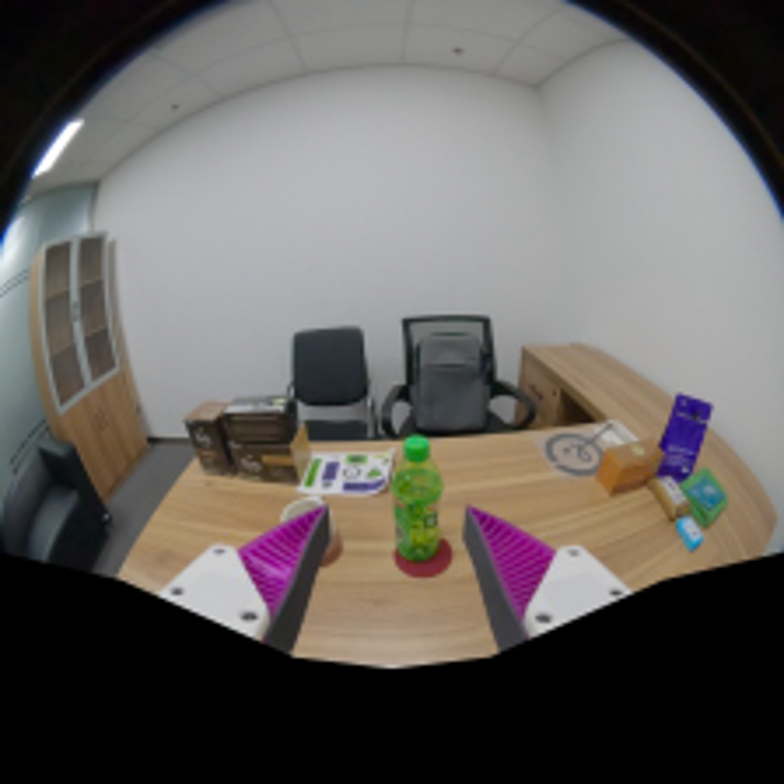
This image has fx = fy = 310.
(1) Panning which way, left or right, would be a mistake if you want the small tan carton at (x=624, y=460) centred in the shot?
Solution: left
(2) Would cropping away the right half of this picture keep the part of the dark brown box at (x=246, y=435) in view?
Solution: yes
(3) Swinging the camera left or right would put the dark brown box at (x=246, y=435) farther from the centre of view. Which is it?
Solution: right
